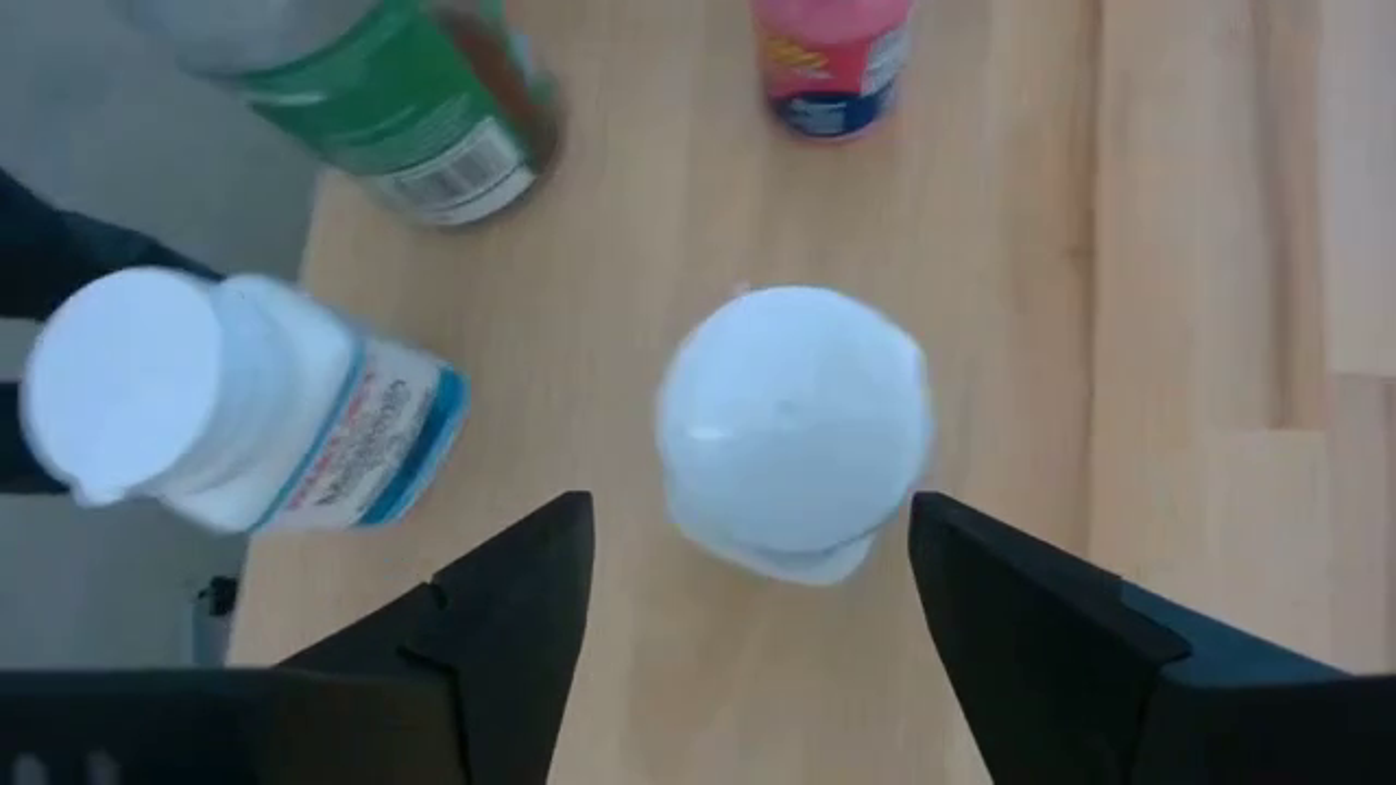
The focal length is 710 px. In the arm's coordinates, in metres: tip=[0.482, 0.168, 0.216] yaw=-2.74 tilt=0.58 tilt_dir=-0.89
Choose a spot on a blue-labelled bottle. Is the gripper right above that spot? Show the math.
Blue-labelled bottle: at (230, 432)
Where the gripper would land: (761, 517)
Error right in the image ≈ -0.093 m
Error up in the image ≈ 0.014 m
Image right, in the arm's axes = (cos(yaw), sin(yaw)) = (cos(-2.74), sin(-2.74)) = (-0.920, -0.391)
Image up, in the arm's axes = (-sin(yaw), cos(yaw)) = (0.391, -0.920)
Move = error right × image right + error up × image up = -0.093 × (-0.920, -0.391) + 0.014 × (0.391, -0.920) = (0.091, 0.023) m
New position = tip + move = (0.482, 0.168) + (0.091, 0.023) = (0.573, 0.191) m
Length of the move = √(0.091² + 0.023²) = 0.094 m
Lined up (within 0.02 m)? 0.094 ≥ 0.02, so no
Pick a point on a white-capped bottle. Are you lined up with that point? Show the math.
White-capped bottle: at (795, 428)
Where the gripper would land: (761, 517)
Error right in the image ≈ 0.006 m
Error up in the image ≈ 0.012 m
Image right, in the arm's axes = (cos(yaw), sin(yaw)) = (cos(-2.74), sin(-2.74)) = (-0.920, -0.391)
Image up, in the arm's axes = (-sin(yaw), cos(yaw)) = (0.391, -0.920)
Move = error right × image right + error up × image up = 0.006 × (-0.920, -0.391) + 0.012 × (0.391, -0.920) = (-0.001, -0.013) m
New position = tip + move = (0.482, 0.168) + (-0.001, -0.013) = (0.481, 0.155) m
Length of the move = √((-0.001)² + (-0.013)²) = 0.013 m
Lined up (within 0.02 m)? 0.013 < 0.02, so yes
